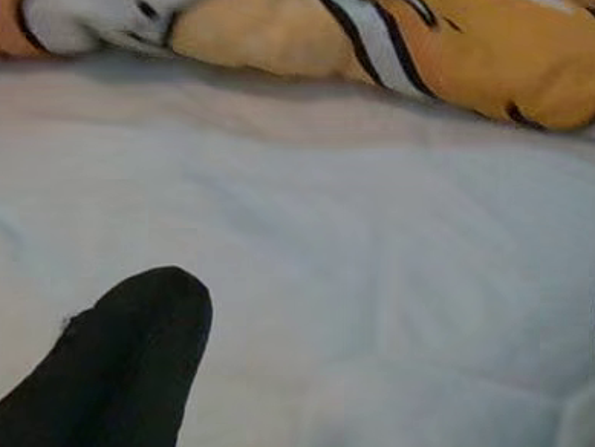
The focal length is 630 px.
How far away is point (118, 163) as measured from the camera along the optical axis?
1.071ft

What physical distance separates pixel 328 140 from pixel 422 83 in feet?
0.180

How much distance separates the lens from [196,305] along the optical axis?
9.8 centimetres

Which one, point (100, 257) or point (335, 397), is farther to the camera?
point (100, 257)

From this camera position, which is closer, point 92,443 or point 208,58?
point 92,443

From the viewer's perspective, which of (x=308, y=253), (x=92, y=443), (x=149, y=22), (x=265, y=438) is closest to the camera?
(x=92, y=443)

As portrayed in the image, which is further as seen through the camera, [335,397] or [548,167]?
[548,167]

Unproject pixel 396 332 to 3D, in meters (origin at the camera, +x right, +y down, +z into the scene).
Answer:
(0.042, 0.046, 0.260)

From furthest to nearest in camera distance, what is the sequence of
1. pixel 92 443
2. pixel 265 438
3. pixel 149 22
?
pixel 149 22 → pixel 265 438 → pixel 92 443

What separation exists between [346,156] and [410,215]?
4.7 cm

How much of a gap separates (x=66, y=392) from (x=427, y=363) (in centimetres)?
20.5

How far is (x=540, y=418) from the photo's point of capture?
25.9 centimetres

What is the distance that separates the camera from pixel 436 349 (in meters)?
0.256

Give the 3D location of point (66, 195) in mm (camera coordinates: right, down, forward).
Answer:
(-112, -13, 316)

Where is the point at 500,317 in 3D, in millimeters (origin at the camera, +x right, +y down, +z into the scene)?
(88, 41, 266)

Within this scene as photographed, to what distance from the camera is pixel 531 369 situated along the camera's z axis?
0.856 feet

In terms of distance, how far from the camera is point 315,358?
0.253m

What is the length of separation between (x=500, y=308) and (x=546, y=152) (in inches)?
3.76

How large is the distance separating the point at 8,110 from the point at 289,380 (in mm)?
226

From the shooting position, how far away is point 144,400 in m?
0.075

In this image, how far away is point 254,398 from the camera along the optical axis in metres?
0.244

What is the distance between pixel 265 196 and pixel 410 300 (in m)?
0.087

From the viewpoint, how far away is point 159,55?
351mm
